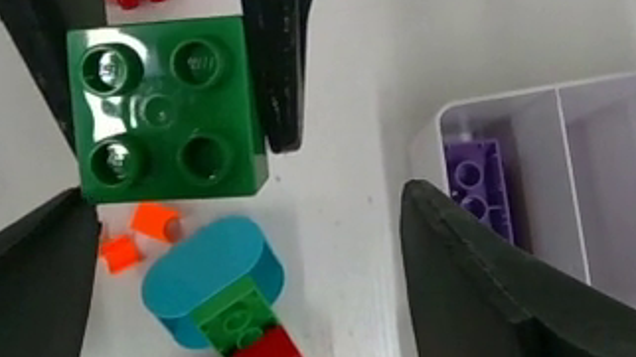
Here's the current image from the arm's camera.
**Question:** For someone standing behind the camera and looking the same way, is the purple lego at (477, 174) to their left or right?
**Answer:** right

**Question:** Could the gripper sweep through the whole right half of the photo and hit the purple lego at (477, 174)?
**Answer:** yes

